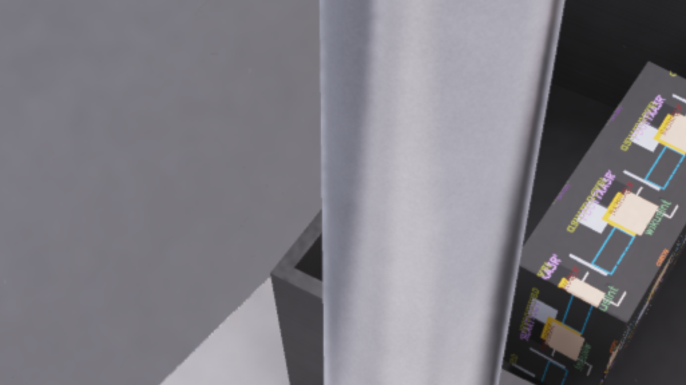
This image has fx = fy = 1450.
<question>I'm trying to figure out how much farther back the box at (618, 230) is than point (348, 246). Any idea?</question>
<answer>The box at (618, 230) sits 46.8 cm further back.</answer>
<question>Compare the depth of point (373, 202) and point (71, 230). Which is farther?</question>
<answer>Point (71, 230) is more distant.</answer>
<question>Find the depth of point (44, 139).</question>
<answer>Approximately 113.8 cm.</answer>
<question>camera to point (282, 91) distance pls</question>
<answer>The camera is 138.3 cm from point (282, 91).</answer>
